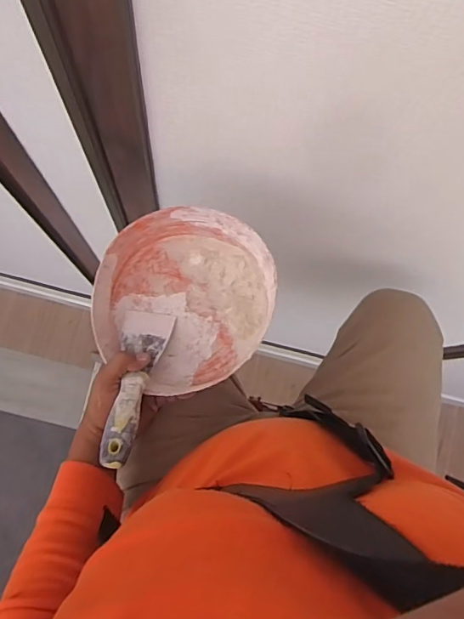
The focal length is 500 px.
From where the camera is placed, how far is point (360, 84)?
44.7cm

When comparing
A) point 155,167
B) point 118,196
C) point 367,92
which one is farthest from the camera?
point 118,196

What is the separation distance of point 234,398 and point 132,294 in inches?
7.60

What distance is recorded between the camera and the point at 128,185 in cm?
81.1

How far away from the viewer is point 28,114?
0.708 meters

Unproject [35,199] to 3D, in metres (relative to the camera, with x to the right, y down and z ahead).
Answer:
(-0.383, -0.214, 0.966)

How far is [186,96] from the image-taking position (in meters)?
0.520

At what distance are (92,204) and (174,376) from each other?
56.5 centimetres

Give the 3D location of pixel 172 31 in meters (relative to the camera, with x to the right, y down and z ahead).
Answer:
(-0.050, -0.235, 0.419)

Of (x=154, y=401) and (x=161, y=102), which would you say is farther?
(x=154, y=401)

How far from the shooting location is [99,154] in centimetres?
70.8

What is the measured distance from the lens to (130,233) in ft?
1.869

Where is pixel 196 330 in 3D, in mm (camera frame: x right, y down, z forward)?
(-43, 25, 601)

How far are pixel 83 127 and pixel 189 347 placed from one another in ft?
1.020

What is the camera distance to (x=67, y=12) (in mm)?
436

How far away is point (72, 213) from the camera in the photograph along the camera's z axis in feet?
3.286

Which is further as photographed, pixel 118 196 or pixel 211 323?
pixel 118 196

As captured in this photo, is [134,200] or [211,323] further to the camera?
[134,200]

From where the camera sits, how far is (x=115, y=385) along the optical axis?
1.750 feet

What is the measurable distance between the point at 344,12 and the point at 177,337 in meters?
0.374

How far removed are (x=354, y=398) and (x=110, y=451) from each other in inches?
13.26

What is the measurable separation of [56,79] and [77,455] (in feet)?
1.309

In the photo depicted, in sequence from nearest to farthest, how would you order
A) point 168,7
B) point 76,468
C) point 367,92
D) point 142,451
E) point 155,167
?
point 168,7
point 367,92
point 76,468
point 142,451
point 155,167
